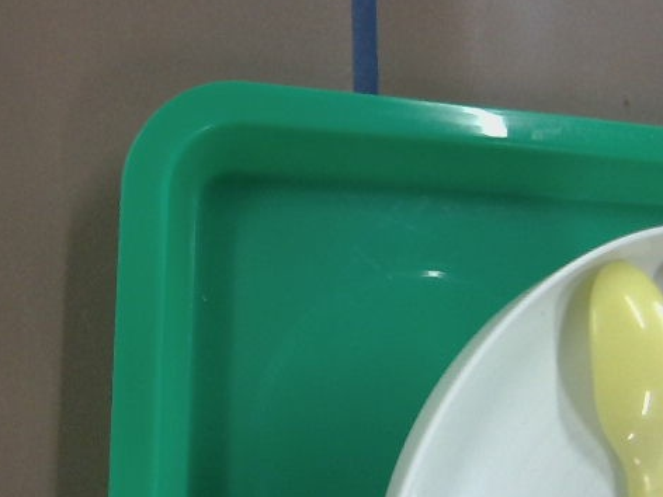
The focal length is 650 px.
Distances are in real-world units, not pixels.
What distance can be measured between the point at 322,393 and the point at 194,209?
0.080m

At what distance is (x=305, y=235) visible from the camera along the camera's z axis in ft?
0.785

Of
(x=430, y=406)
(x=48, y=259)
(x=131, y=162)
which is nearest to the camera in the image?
(x=430, y=406)

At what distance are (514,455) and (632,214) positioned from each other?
15.3 cm

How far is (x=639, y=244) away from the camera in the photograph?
168 millimetres

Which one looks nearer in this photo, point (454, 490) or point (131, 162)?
point (454, 490)

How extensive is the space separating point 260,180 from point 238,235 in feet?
0.071

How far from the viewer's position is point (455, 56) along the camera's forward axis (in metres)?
0.265

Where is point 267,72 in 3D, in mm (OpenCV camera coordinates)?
(-24, -65, 244)

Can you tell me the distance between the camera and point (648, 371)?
0.548 feet

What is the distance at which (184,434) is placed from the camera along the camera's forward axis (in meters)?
0.219

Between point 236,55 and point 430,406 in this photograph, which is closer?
point 430,406

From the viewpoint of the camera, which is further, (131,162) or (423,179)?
(423,179)

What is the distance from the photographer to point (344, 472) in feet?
0.773

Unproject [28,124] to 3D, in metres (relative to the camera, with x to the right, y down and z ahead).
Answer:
(-0.102, -0.042, 0.221)

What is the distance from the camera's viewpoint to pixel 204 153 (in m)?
0.214

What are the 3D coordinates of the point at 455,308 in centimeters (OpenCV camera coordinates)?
(4.8, 2.3, 25.3)

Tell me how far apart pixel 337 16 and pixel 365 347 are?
127 mm

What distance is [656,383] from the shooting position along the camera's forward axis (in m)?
0.167

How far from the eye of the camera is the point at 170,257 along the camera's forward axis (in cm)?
20.2

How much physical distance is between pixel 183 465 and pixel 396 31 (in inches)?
7.10

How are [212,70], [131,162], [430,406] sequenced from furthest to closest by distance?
[212,70], [131,162], [430,406]
